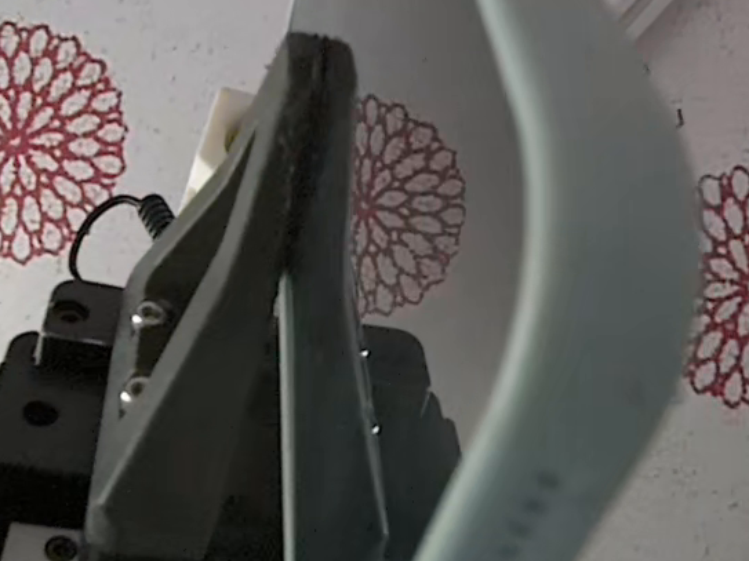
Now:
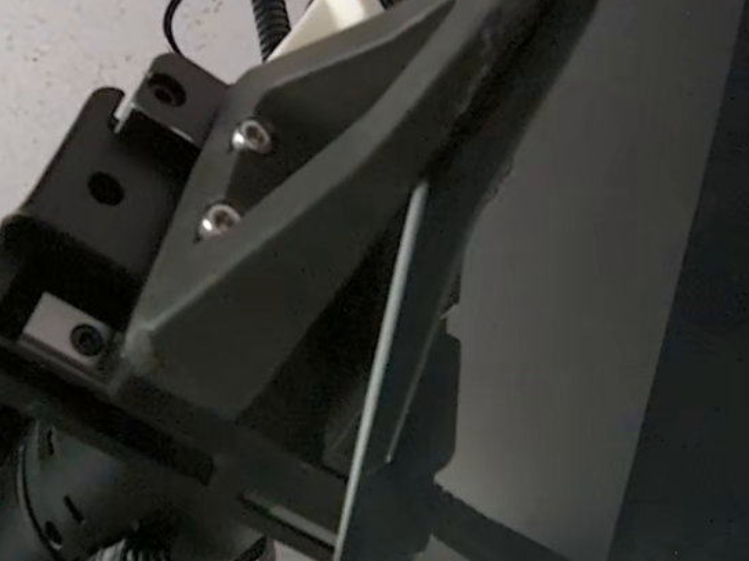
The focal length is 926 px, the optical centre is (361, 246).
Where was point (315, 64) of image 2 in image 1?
moved
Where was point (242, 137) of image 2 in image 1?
moved
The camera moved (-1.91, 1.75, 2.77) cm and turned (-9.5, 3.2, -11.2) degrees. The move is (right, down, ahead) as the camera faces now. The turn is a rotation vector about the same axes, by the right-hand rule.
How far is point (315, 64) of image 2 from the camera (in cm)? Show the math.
In image 1: it moved, so can't triangulate
Depth ≈ 15.7 cm
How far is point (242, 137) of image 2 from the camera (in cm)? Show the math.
In image 1: it moved, so can't triangulate
Depth ≈ 15.6 cm
